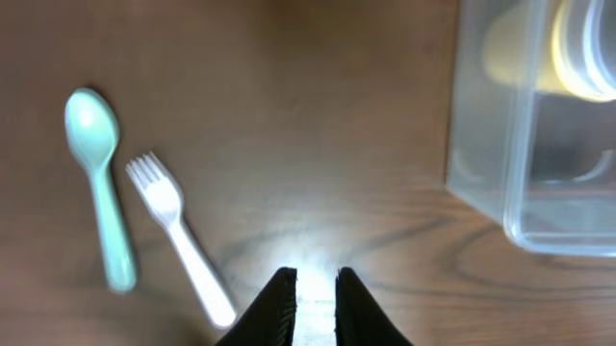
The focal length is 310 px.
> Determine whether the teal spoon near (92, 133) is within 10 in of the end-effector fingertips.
yep
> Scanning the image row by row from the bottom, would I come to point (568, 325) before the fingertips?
yep
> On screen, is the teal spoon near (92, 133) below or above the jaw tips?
above
